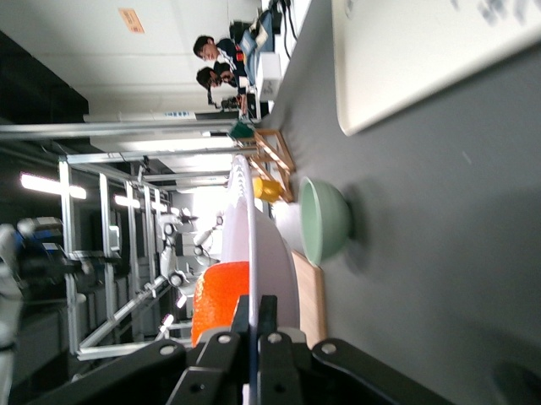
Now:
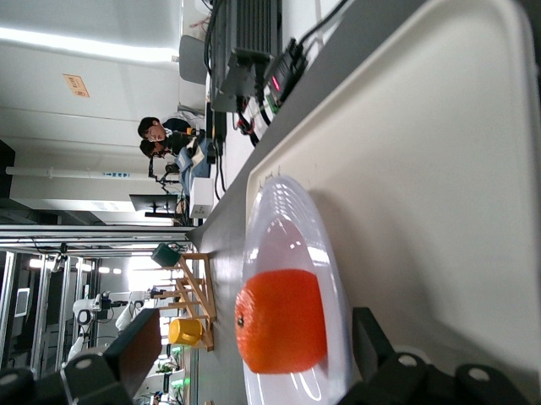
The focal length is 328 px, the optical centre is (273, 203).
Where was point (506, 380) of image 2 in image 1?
on the gripper
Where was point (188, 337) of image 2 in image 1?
[270, 191]
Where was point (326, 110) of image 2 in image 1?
out of view
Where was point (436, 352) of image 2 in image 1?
out of view
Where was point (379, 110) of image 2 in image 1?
out of view
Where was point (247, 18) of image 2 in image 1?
out of view
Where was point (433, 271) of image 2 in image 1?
out of view
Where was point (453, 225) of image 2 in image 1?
out of view
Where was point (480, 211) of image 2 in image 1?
out of view
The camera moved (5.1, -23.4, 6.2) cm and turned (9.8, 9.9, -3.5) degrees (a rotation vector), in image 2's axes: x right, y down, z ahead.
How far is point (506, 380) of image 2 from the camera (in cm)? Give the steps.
In image 1: it moves with the camera, so can't triangulate
Estimated depth ≈ 9.2 cm
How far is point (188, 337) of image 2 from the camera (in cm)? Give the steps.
In image 1: (270, 191)
Lens distortion: small
Without the rotation = (270, 191) rotated by (-9.8, -9.9, 3.5) degrees = (211, 246)
Shift in y = 246 - 337 = -91 px
Pixels from centre = 246 - 203 = 43 px
Depth = (focal length * move down - pixels from centre * move ahead) / shift = (328 * (-23.4) - 43 * 6.2) / (-91) = (-7675.2 - 266.6) / (-91) = -7941.8 / (-91) = 87.3 cm
